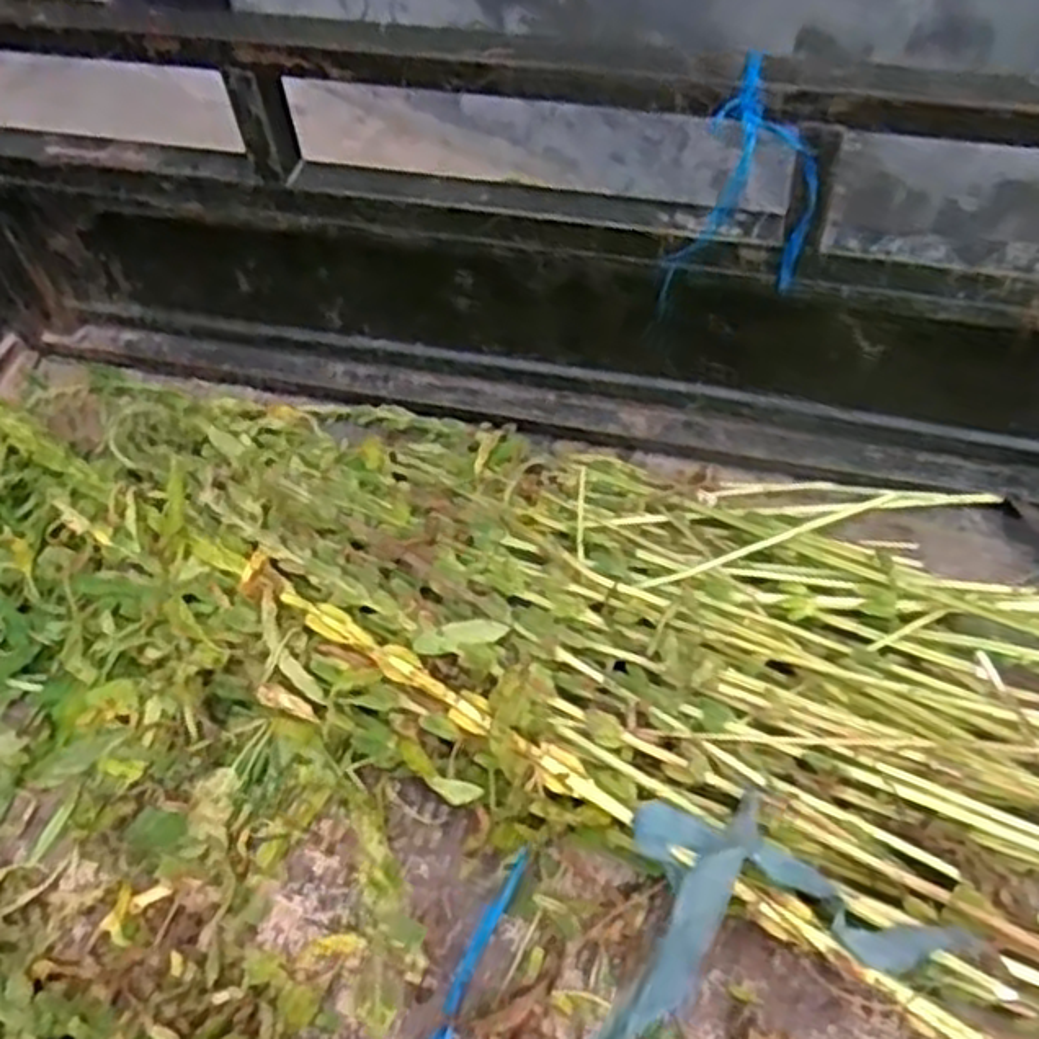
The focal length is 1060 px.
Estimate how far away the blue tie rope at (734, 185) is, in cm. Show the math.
Opposite edges: (751, 52), (662, 313)
Real size ≈ 20.6 cm
Size in pixels = sqrt((751 - 662)^2 + (313 - 52)^2) = 276 px
Distance = focal length * real size / size in pixels = 1060 * 20.6 / 276 = 79.1 cm
